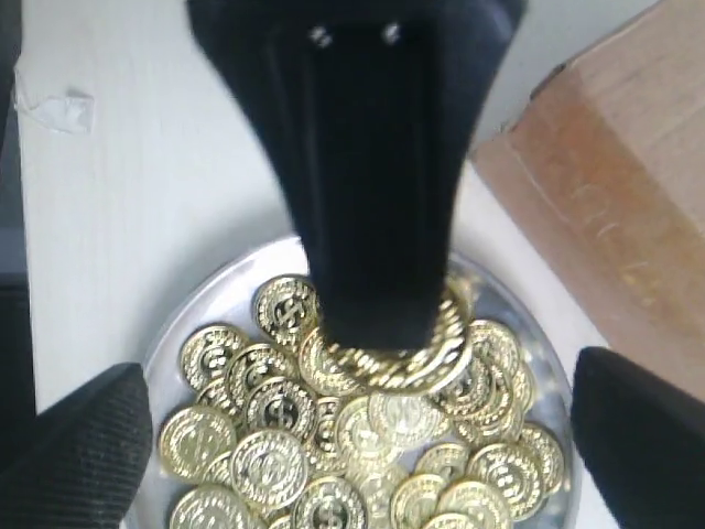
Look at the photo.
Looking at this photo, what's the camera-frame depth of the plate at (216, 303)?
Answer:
Maybe 10.2 in.
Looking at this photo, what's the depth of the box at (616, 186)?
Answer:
Maybe 7.7 in.
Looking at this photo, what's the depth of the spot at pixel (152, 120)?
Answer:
Maybe 11.1 in.
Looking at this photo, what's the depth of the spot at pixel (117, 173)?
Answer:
Maybe 10.8 in.
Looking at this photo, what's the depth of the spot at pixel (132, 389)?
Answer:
Maybe 4.4 in.
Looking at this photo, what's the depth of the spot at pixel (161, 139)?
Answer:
Maybe 11.1 in.
